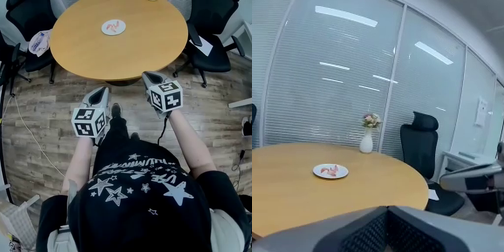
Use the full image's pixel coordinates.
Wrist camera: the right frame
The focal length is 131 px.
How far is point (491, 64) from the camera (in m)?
1.85
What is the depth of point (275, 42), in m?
0.77
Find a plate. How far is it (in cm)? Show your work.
Position in the image: (329, 170)
Edge pixels: (313, 171), (348, 171)
Size in pixels = 348 - 313 = 35 px
Physical size ~ 15.1 cm
Depth = focal length * physical size / size in pixels = 131 * 15.1 / 35 = 56.5 cm
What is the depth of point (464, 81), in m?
1.59
